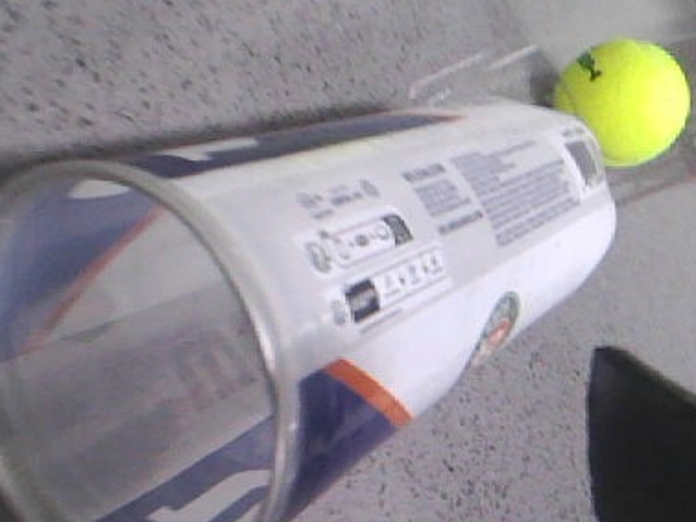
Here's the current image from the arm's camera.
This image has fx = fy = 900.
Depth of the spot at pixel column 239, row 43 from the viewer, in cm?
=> 27.9cm
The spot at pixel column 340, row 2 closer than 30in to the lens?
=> Yes
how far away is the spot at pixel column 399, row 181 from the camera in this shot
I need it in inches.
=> 7.5in
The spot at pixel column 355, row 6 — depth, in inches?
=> 13.8in
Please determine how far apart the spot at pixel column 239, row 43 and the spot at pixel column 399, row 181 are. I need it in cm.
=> 11.1cm
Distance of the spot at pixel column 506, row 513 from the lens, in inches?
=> 12.8in
